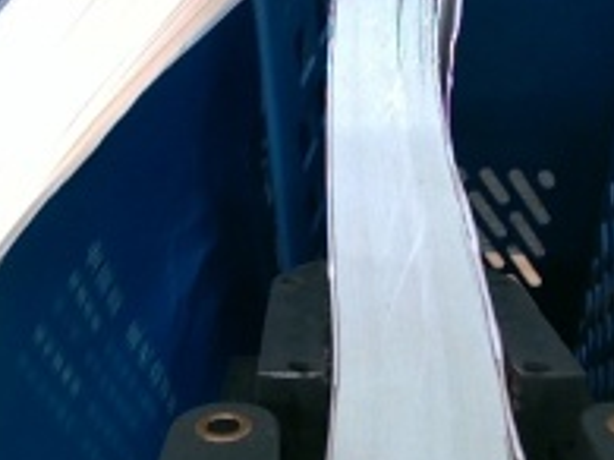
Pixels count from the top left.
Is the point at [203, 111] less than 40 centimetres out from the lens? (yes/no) Yes
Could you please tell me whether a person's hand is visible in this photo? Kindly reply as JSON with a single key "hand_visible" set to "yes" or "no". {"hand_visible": "no"}
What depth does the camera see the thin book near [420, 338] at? Depth: 7.9 centimetres.
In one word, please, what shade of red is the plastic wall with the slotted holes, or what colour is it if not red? Blue
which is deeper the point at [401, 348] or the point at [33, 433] the point at [33, 433]
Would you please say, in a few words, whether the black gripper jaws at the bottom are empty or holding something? Holding something
